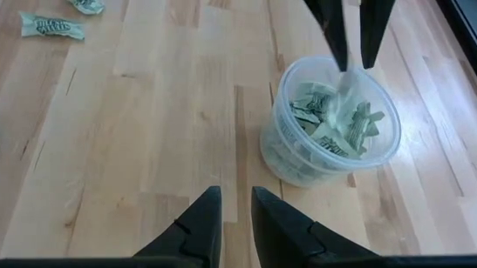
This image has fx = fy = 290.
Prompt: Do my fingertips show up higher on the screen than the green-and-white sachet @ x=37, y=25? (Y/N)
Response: N

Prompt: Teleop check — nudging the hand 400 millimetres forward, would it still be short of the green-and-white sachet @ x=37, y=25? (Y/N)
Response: N

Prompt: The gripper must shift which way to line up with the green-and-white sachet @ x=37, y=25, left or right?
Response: left

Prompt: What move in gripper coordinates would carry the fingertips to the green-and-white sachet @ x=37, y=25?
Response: 192 millimetres to the left; 76 millimetres up; 216 millimetres forward

